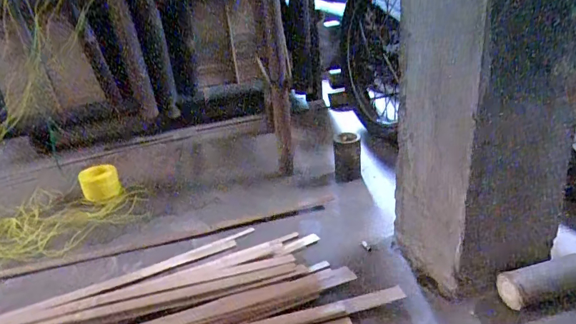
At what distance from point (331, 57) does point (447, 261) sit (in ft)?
2.99

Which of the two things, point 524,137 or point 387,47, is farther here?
point 387,47

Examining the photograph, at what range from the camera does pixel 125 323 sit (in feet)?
2.32

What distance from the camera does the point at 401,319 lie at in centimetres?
68.4

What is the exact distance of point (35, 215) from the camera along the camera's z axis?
1.06 m

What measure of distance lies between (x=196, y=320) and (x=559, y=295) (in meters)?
0.58

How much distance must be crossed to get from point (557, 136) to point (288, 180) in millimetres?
706

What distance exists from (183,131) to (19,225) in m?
0.56

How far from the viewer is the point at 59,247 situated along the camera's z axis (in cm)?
96.7

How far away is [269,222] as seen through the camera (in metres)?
0.95

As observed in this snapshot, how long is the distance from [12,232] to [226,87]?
68.6cm

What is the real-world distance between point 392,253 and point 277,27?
64.3 cm

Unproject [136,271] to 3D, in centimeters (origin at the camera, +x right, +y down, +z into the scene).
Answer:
(-29.9, 21.7, 83.7)

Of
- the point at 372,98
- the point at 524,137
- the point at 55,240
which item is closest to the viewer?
the point at 524,137

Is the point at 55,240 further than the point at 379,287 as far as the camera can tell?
Yes

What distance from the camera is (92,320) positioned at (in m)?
0.70

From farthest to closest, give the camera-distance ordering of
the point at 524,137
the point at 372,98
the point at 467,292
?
the point at 372,98 → the point at 467,292 → the point at 524,137

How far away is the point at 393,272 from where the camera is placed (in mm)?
766

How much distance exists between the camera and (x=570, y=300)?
0.65m

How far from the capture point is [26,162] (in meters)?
1.38

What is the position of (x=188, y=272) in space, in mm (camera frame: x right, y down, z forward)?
(-194, 216, 823)

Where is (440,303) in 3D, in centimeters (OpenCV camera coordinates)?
(25.3, 23.5, 70.1)

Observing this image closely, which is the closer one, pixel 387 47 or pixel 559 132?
pixel 559 132
